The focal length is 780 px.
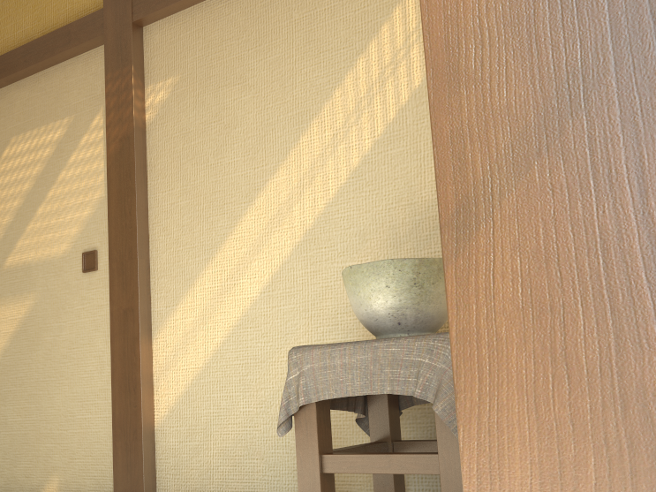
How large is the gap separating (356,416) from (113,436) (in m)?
1.21

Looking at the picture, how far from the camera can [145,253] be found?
11.5ft

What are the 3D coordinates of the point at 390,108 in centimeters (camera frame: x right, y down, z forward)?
(23, -51, 296)

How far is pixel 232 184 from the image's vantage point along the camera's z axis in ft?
10.9

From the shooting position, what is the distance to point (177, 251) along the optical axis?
3445 millimetres

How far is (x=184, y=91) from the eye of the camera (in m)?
3.54

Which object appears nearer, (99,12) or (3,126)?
(99,12)

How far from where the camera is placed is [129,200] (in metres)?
3.54

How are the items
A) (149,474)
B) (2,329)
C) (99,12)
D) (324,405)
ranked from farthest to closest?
1. (2,329)
2. (99,12)
3. (149,474)
4. (324,405)

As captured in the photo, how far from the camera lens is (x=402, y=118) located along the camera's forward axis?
2.93m

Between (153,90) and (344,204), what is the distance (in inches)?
48.2

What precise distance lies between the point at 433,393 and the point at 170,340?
1.69m

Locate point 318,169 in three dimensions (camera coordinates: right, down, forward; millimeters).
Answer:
(-39, -302, 3096)

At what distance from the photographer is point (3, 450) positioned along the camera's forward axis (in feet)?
12.9

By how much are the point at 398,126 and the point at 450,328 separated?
2522 millimetres

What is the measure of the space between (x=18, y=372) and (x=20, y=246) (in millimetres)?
655

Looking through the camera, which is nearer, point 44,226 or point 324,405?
point 324,405

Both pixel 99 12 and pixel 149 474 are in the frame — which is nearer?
pixel 149 474

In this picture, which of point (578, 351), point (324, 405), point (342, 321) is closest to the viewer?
point (578, 351)

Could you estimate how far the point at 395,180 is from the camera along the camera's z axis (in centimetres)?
291

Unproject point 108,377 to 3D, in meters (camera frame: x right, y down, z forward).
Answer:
(-1.02, 0.61, 3.59)

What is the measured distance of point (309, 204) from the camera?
10.2 ft

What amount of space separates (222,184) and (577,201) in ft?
9.79
